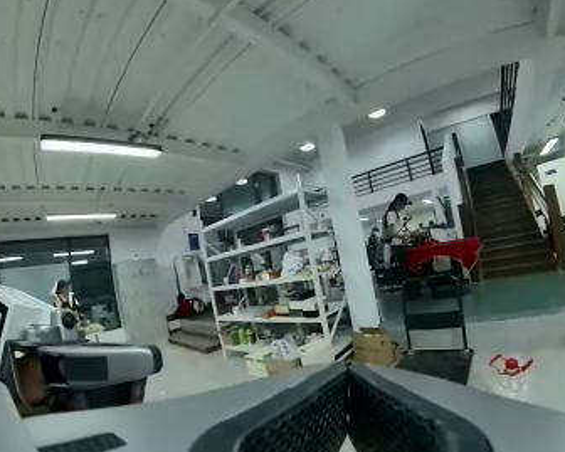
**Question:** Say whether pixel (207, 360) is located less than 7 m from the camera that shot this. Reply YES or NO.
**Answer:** YES.

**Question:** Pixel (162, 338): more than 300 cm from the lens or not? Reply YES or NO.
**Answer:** YES.

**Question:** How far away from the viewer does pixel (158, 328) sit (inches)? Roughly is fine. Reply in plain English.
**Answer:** The camera is separated from pixel (158, 328) by 226 in.

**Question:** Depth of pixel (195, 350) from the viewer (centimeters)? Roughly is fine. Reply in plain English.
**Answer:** The distance between the lens and pixel (195, 350) is 419 cm.

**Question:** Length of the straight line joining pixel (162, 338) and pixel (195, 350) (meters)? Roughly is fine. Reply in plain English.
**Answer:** From pixel (162, 338) to pixel (195, 350) it is 1.94 m.

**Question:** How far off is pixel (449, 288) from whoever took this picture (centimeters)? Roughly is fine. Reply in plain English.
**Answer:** From where the picture was taken, pixel (449, 288) is about 321 cm away.

